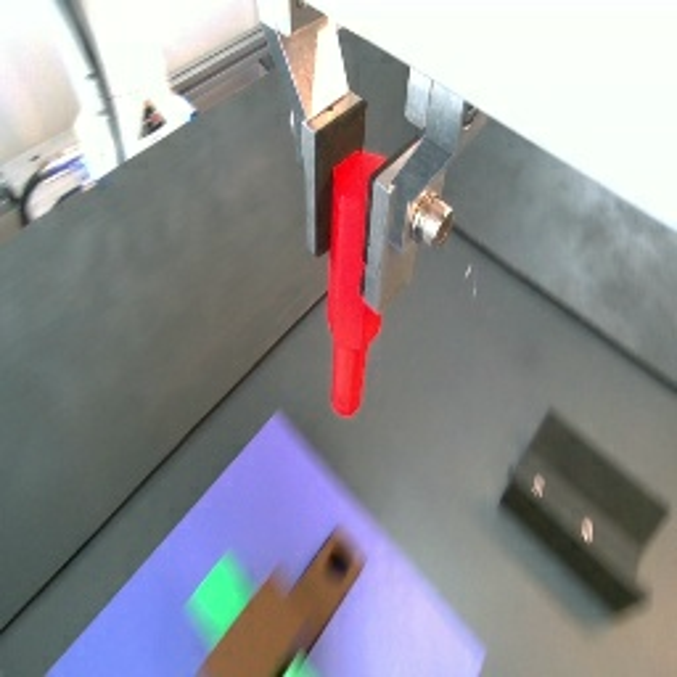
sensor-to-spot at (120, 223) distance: 40 centimetres
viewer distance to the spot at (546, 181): 53 centimetres
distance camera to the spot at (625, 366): 49 centimetres
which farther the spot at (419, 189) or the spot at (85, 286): The spot at (85, 286)
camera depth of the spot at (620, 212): 49 centimetres
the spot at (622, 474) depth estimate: 39 centimetres
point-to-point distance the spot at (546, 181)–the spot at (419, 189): 51 centimetres
